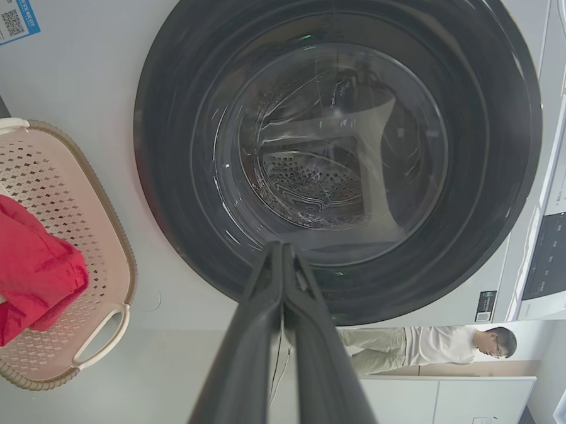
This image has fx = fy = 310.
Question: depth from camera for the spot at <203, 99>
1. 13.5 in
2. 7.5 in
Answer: 1. 13.5 in

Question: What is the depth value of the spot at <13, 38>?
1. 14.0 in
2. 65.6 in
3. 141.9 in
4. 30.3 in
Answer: 1. 14.0 in

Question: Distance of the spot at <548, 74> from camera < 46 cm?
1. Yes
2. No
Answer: 1. Yes

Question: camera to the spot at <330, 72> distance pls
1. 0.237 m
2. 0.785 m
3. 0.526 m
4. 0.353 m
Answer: 4. 0.353 m

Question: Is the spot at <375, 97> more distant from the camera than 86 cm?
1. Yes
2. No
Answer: 2. No

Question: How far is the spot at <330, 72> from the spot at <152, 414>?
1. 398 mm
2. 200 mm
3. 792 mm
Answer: 3. 792 mm

